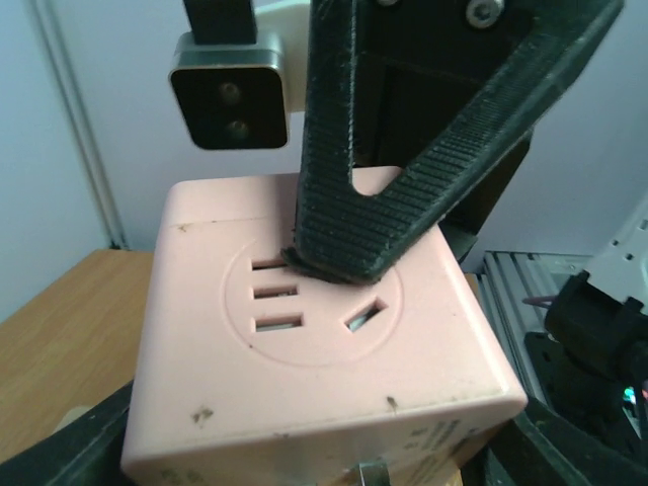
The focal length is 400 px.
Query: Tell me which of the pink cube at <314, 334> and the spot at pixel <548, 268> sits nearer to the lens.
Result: The pink cube at <314, 334>
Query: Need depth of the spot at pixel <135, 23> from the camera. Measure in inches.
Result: 24.0in
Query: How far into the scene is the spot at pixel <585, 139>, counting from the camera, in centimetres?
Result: 58.8cm
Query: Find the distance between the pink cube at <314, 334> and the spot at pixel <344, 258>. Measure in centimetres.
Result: 1.4cm
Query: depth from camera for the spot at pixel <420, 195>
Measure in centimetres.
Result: 7.3cm
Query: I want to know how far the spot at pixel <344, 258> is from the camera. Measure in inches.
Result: 2.7in
